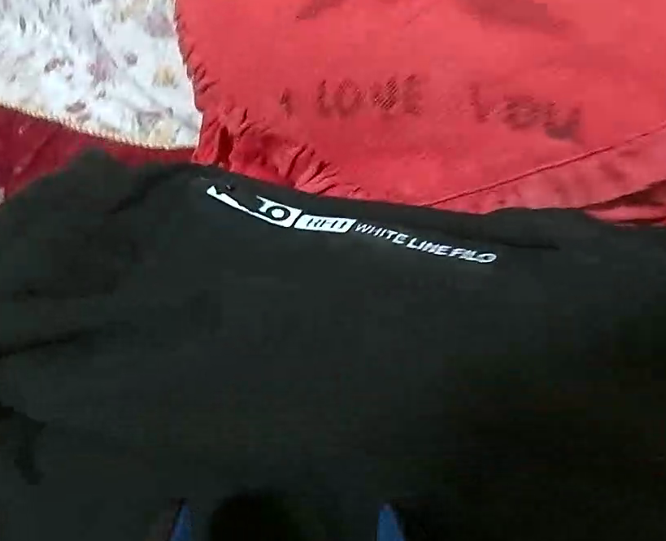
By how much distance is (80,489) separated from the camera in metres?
0.13

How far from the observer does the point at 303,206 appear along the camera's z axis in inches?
7.51

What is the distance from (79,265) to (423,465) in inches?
5.95

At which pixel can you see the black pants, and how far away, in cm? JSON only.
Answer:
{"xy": [315, 362], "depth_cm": 14.3}

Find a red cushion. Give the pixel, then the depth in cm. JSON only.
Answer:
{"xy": [502, 12], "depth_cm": 17.5}

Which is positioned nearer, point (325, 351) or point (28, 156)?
point (325, 351)

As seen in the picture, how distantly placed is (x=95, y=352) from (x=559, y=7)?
220mm

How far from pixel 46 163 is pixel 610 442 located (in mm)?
426

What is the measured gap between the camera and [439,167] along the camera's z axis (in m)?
0.20

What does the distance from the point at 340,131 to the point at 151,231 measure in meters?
0.09

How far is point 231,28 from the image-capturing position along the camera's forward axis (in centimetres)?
24.4

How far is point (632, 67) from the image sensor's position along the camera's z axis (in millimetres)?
160

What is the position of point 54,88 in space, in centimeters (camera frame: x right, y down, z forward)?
(-27.9, -20.8, 44.7)

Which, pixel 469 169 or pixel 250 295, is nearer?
pixel 250 295

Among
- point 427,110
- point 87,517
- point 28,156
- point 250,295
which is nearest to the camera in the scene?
point 87,517

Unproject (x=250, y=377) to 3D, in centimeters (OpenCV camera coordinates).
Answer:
(-2.4, 3.1, 14.4)

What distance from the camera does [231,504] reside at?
0.12 m

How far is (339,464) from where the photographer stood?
125 mm

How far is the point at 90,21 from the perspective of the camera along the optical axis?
436 millimetres
